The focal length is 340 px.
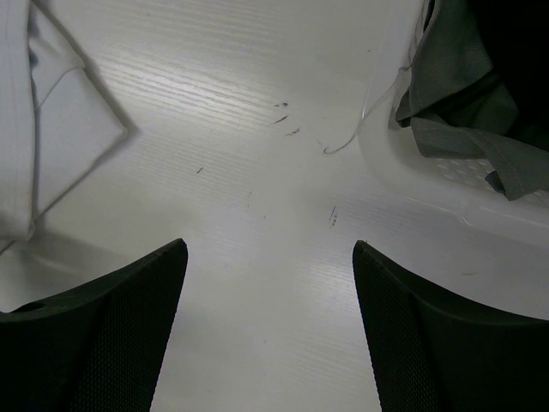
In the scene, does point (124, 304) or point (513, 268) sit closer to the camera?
point (124, 304)

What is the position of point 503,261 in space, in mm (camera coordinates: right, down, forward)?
(179, 47, 269)

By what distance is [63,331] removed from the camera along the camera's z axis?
0.066 metres

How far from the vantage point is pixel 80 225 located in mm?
314

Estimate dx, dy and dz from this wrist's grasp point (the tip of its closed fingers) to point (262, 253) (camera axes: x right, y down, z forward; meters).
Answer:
(-0.011, 0.025, 0.147)

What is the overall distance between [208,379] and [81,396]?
0.985ft

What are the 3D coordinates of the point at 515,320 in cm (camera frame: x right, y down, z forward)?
(4.5, 2.2, 6.3)

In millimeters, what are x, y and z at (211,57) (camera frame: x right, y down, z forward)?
(-55, -113, 259)

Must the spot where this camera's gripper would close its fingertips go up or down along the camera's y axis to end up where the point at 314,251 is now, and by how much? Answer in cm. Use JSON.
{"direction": "down", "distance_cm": 2.1}

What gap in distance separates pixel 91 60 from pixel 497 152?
29.8cm

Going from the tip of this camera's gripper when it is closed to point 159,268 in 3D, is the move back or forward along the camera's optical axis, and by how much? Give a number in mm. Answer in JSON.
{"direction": "back", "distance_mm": 32}

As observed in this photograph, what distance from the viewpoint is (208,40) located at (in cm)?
25.7

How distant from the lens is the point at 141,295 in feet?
0.335

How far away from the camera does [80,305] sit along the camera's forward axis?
0.078 metres

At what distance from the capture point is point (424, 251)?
27.6cm

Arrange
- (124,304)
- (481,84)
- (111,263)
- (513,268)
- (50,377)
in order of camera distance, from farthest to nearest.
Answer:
1. (111,263)
2. (513,268)
3. (481,84)
4. (124,304)
5. (50,377)

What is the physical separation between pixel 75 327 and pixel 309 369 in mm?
292

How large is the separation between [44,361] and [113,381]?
30 millimetres

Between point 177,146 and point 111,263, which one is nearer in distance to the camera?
point 177,146

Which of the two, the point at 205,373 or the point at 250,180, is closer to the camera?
the point at 250,180

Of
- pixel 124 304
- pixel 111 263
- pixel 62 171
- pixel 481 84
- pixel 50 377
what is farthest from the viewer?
pixel 111 263

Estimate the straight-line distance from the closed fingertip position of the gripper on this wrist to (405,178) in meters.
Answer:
0.073

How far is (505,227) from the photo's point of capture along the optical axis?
0.530 ft

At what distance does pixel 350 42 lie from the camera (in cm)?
24.4

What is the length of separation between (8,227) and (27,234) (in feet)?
0.074

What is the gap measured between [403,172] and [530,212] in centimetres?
6.4

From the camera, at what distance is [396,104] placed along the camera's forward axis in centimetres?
15.7
